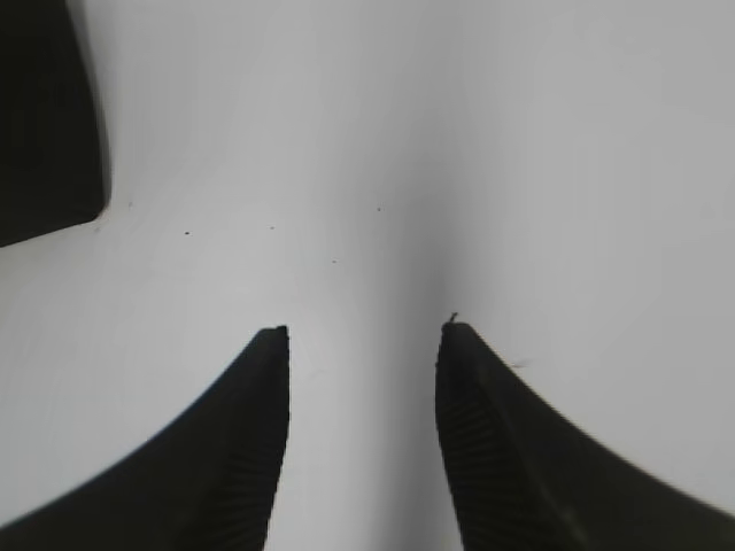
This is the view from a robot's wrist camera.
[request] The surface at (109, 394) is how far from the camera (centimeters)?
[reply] That's 38.5 cm.
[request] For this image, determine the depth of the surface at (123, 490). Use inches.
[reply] The depth is 2.6 in.
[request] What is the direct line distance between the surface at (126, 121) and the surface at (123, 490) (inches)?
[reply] 14.1 in or so.
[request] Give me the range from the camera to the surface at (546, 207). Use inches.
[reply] I'd say 15.4 in.
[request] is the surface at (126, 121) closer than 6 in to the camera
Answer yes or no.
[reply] No
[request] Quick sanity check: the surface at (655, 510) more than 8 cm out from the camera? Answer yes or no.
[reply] No
